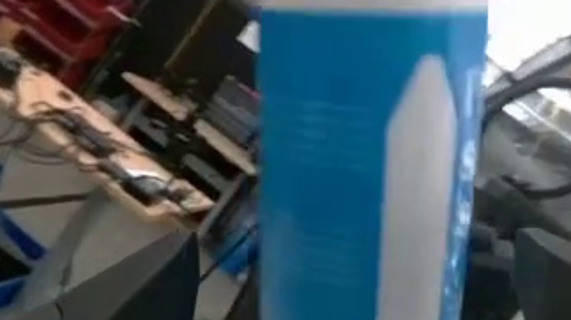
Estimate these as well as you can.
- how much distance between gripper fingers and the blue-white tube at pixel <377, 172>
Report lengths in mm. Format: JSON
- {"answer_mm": 19}
